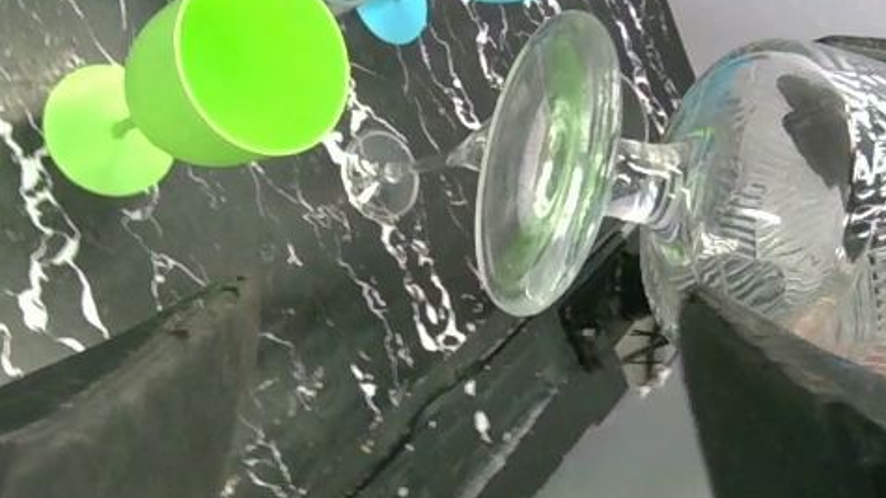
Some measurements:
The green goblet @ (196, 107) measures 69 mm across.
